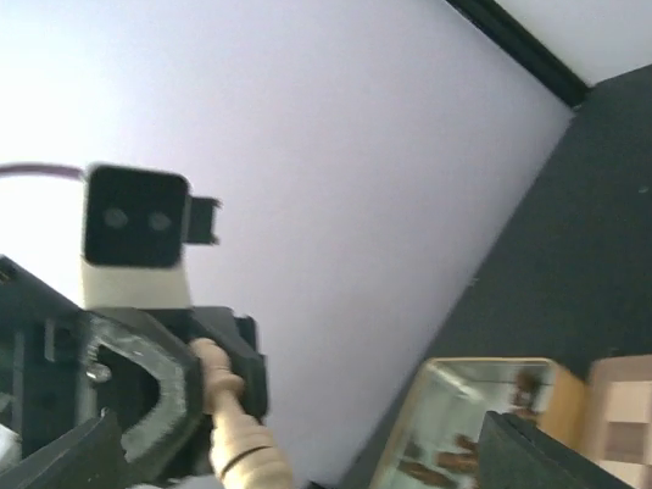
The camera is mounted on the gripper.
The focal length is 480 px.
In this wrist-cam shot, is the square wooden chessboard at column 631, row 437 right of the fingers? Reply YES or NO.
YES.

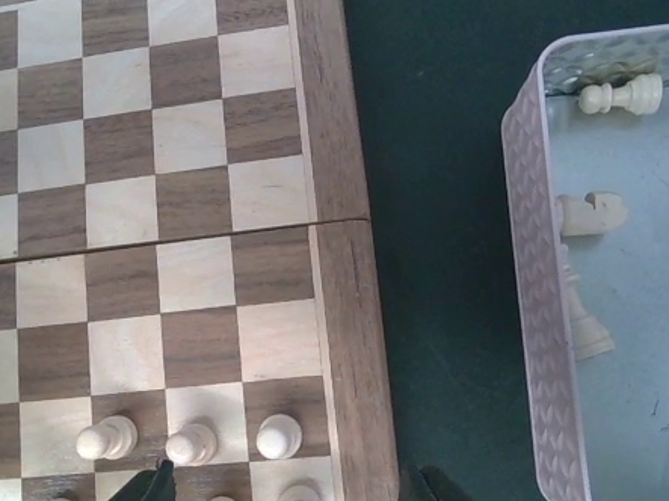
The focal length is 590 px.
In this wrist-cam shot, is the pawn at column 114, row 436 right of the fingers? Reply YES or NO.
NO.

